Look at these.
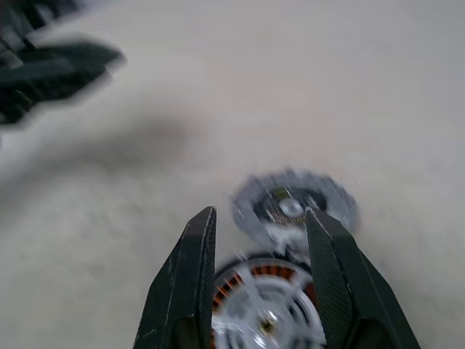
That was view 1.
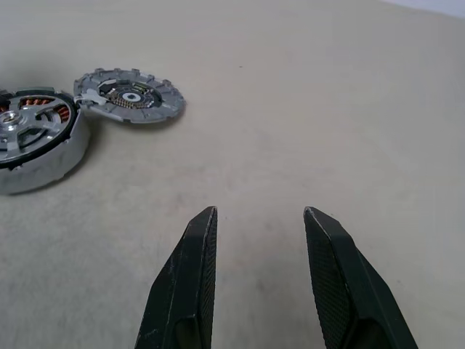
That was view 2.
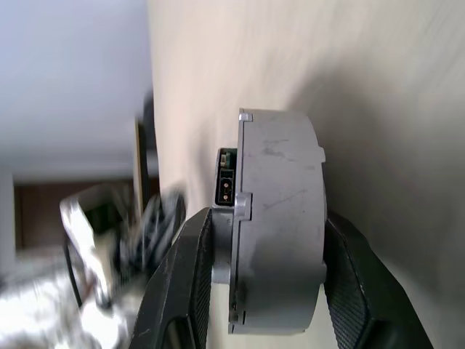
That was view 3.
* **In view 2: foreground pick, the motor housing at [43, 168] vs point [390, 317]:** Point [390, 317].
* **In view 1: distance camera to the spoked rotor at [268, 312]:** 14.9cm.
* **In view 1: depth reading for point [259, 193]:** 20.5cm.
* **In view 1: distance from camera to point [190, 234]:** 8.1cm.
